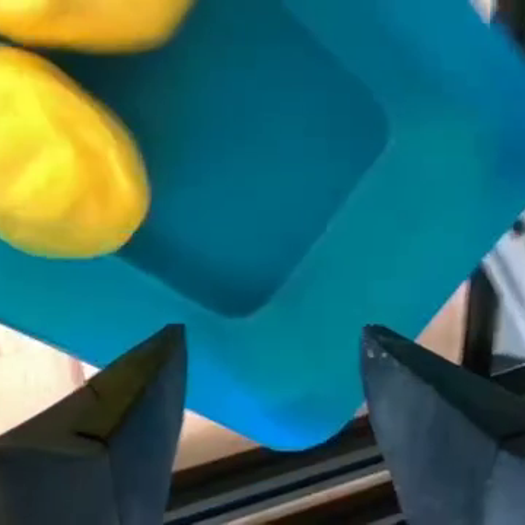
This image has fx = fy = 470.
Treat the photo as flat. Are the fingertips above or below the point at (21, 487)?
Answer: above
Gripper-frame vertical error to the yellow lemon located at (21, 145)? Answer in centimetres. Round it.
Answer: up: 4
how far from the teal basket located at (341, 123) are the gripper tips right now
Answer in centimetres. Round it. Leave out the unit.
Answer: 11
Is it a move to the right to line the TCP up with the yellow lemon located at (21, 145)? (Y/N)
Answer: N
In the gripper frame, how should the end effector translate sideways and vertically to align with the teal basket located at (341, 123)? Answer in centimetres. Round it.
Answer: right: 3 and up: 4
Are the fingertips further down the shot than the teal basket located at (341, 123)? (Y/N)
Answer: Y
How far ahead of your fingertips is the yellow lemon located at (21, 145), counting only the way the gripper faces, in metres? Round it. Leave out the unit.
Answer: 0.02
